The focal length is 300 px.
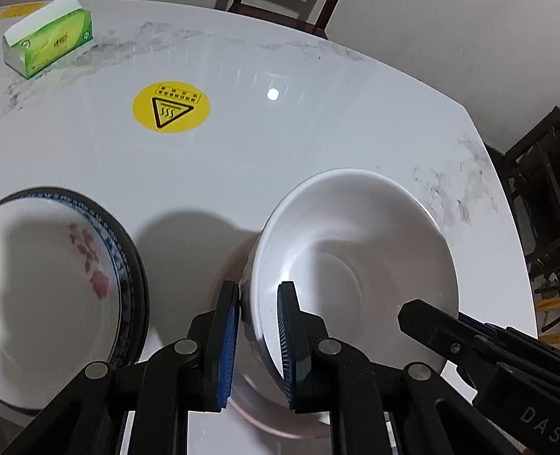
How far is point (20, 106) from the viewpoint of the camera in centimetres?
25.1

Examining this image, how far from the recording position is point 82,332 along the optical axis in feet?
0.613

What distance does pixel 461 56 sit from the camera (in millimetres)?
1089

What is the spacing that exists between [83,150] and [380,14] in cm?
122.9

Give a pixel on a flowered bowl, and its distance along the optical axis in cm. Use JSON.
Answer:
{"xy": [31, 296], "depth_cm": 18.1}

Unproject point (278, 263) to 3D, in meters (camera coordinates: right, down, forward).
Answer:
(-0.001, 0.020, 0.162)

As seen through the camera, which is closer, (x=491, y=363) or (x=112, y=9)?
(x=491, y=363)

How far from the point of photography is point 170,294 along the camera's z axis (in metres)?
0.238

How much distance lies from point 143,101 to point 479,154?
0.689 meters

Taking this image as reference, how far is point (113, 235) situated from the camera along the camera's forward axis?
0.712ft

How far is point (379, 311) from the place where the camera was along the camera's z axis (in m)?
0.170

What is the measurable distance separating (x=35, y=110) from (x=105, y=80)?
107 mm

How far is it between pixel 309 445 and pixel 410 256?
0.197 meters

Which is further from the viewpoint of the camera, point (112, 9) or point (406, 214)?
point (112, 9)

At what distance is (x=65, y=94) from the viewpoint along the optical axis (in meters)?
0.282

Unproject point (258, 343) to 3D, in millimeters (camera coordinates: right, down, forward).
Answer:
(-7, 41, 98)

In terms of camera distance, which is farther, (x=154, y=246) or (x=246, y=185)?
(x=246, y=185)

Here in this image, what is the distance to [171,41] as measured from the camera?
389 millimetres
